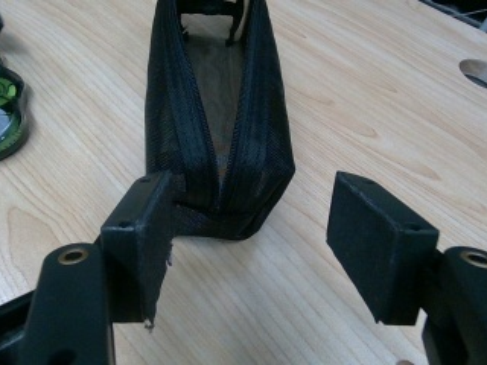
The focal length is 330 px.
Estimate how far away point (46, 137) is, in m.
0.21
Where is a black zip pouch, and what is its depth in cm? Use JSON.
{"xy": [239, 142], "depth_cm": 13.5}
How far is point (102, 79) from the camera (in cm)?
24.7
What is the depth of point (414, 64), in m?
0.31
